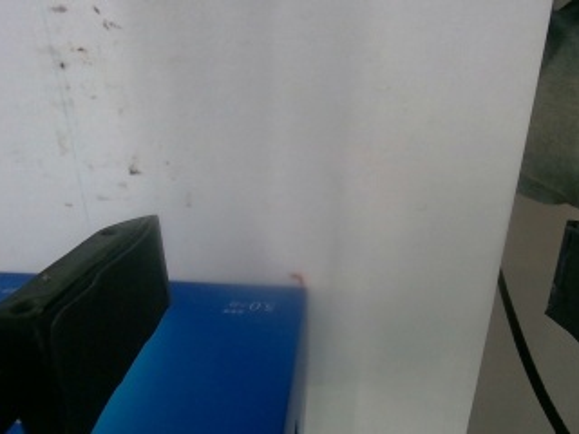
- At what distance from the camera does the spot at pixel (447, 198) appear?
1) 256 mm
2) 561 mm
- 1)
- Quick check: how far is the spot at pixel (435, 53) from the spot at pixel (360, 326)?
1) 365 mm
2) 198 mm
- 2)
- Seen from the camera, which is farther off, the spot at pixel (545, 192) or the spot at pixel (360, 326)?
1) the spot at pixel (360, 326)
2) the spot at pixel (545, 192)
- 2)
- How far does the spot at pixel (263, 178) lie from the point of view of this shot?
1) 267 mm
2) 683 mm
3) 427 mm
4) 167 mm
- 1)
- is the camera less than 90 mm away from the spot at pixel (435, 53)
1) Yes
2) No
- 2)
